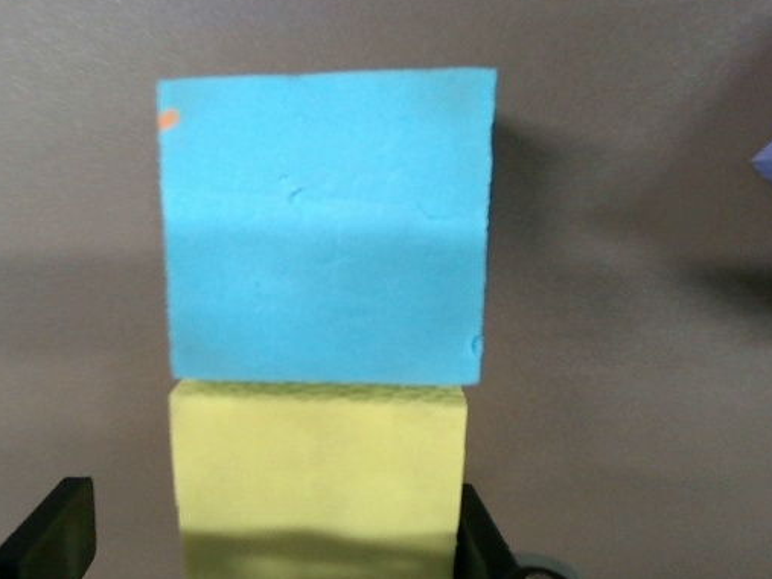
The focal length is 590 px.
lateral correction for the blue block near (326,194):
right
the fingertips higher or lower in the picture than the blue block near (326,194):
lower
